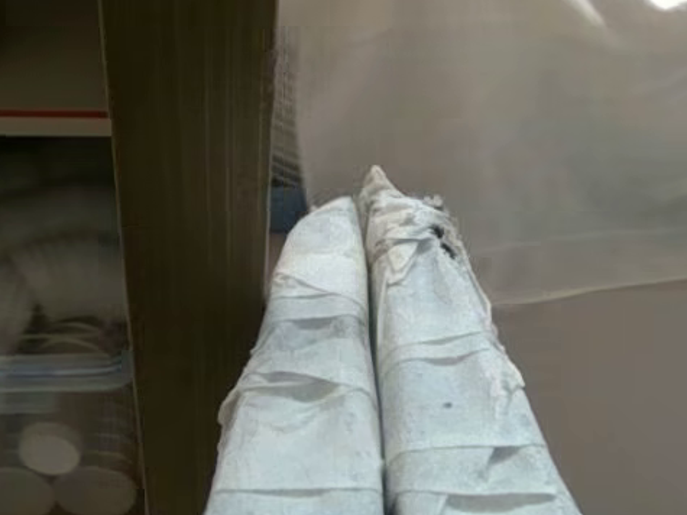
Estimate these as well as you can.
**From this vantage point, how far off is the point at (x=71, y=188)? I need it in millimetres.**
957 mm

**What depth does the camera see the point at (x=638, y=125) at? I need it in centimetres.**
67.1 cm

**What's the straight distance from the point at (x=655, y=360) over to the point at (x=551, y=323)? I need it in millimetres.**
103 mm

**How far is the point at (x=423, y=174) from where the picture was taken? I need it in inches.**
26.2 in

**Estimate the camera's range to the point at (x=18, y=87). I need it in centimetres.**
70.6 cm

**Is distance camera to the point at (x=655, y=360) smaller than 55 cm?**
no

